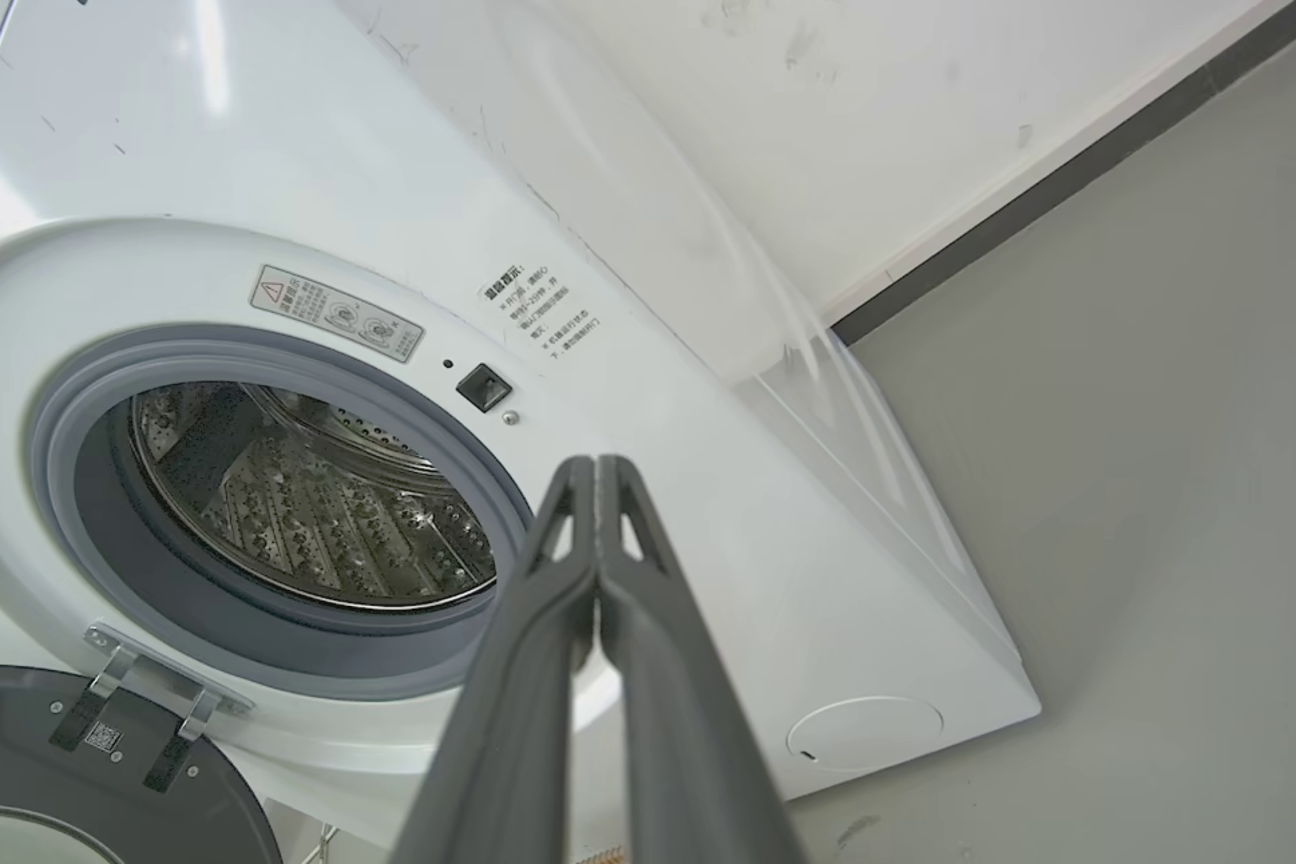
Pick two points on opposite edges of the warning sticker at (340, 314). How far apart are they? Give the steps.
Physical size: about 8.1 cm
Edge pixels: (258, 283), (416, 343)
Apparent size = sqrt((416 - 258)^2 + (343 - 283)^2) = 169 px
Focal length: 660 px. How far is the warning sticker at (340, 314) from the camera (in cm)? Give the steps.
Depth = focal length * physical size / apparent size = 660 * 8.1 / 169 = 31.6 cm
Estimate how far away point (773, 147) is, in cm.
81.4
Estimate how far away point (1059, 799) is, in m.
0.451
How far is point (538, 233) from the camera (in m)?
0.278
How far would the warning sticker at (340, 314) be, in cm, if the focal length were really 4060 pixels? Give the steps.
Depth = focal length * physical size / apparent size = 4060 * 8.1 / 169 = 194.6 cm
